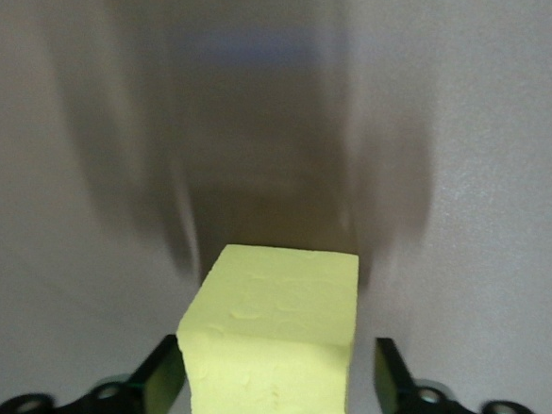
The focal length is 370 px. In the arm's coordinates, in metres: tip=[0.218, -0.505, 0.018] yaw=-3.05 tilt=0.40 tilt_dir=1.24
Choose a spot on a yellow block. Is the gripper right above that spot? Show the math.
Yellow block: at (265, 333)
Spot straight below the gripper: (280, 360)
Offset right in the picture ≈ 0.004 m
Offset up in the picture ≈ 0.042 m
Picture right, in the arm's axes = (cos(yaw), sin(yaw)) = (cos(-3.05), sin(-3.05)) = (-0.996, -0.091)
Picture up, in the arm's axes = (-sin(yaw), cos(yaw)) = (0.091, -0.996)
Move = offset right × picture right + offset up × picture up = 0.004 × (-0.996, -0.091) + 0.042 × (0.091, -0.996) = (0.000, -0.042) m
Goal = tip + move = (0.218, -0.505) + (0.000, -0.042) = (0.218, -0.547) m
Length of the move = √(0.000² + (-0.042)²) = 0.042 m
Lined up (within 0.02 m)? 0.042 ≥ 0.02, so no
